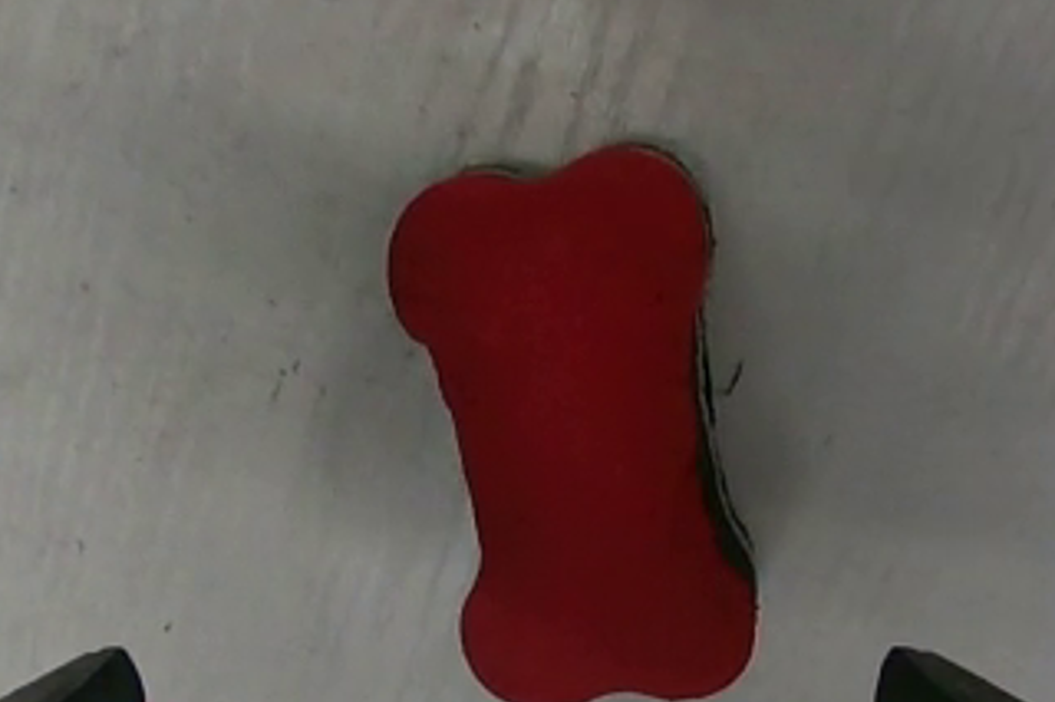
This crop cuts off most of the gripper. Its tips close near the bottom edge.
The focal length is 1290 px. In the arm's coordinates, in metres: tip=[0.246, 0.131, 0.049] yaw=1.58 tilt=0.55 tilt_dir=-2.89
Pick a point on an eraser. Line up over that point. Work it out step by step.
Eraser: at (572, 433)
Where the gripper would land: (527, 615)
Gap right in the picture ≈ 0.005 m
Gap up in the picture ≈ 0.025 m
Picture right, in the arm's axes = (cos(yaw), sin(yaw)) = (cos(1.58), sin(1.58)) = (-0.009, 1.000)
Picture up, in the arm's axes = (-sin(yaw), cos(yaw)) = (-1.000, -0.009)
Move = gap right × picture right + gap up × picture up = 0.005 × (-0.009, 1.000) + 0.025 × (-1.000, -0.009) = (-0.025, 0.005) m
New position = tip + move = (0.246, 0.131) + (-0.025, 0.005) = (0.221, 0.136) m
Length of the move = √((-0.025)² + 0.005²) = 0.025 m
Lined up to begin with (within 0.02 m)? 0.025 ≥ 0.02, so no
